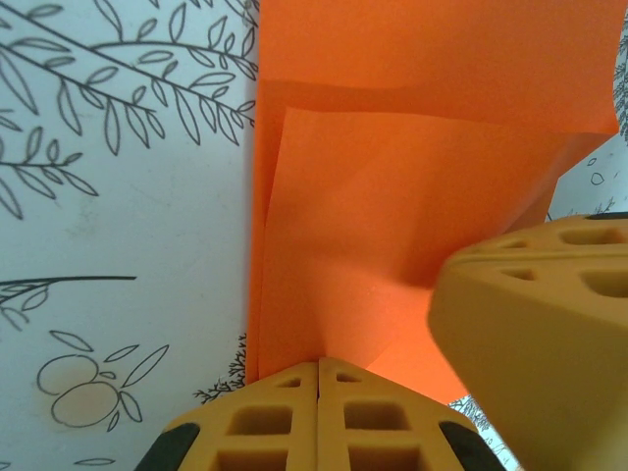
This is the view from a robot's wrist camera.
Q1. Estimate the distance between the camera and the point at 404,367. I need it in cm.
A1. About 10.9 centimetres from the camera.

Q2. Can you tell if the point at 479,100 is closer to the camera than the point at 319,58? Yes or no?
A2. No

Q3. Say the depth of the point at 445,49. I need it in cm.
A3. About 7.8 centimetres from the camera.

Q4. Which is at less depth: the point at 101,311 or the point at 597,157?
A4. The point at 101,311, it seems.

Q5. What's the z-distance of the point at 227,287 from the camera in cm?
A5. Maybe 7.4 centimetres.

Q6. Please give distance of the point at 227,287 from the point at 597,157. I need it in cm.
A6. It's about 12.2 centimetres.

